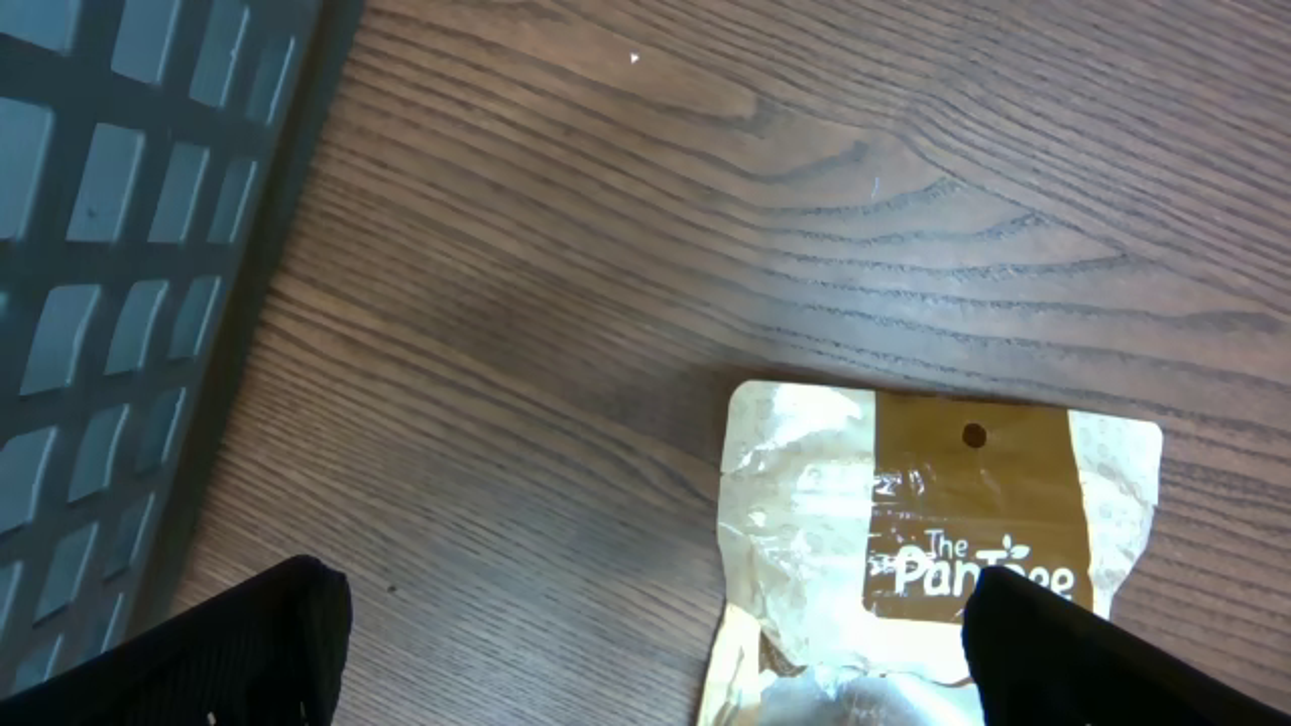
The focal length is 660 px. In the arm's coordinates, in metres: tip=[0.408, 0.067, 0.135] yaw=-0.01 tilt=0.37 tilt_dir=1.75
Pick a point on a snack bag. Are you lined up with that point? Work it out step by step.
Snack bag: at (894, 493)
Where the gripper would land: (675, 422)
Offset right in the picture: about 0.065 m
Offset up in the picture: about -0.011 m
Picture right, in the arm's axes = (cos(yaw), sin(yaw)) = (cos(-0.01), sin(-0.01)) = (1.000, -0.010)
Picture up, in the arm's axes = (-sin(yaw), cos(yaw)) = (0.010, 1.000)
Move = offset right * picture right + offset up * picture up = 0.065 * (1.000, -0.010) + (-0.011) * (0.010, 1.000) = (0.065, -0.012) m
Goal = tip + move = (0.408, 0.067) + (0.065, -0.012) = (0.473, 0.055) m
Distance to move = sqrt(0.065^2 + (-0.012)^2) = 0.066 m
Lined up (within 0.02 m)? 0.066 >= 0.02, so no
